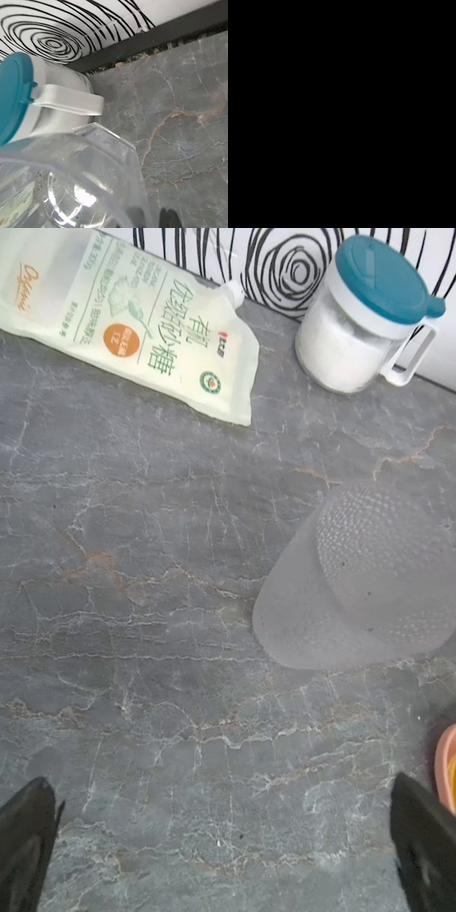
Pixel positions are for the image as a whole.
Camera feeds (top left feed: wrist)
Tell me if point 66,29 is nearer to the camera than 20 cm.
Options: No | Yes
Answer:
No
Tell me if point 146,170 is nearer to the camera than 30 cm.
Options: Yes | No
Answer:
Yes
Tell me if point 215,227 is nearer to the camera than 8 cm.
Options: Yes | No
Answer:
No
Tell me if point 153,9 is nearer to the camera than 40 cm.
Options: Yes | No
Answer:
Yes
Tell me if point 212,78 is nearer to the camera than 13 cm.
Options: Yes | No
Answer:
No
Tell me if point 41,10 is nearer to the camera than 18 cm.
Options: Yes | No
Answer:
No
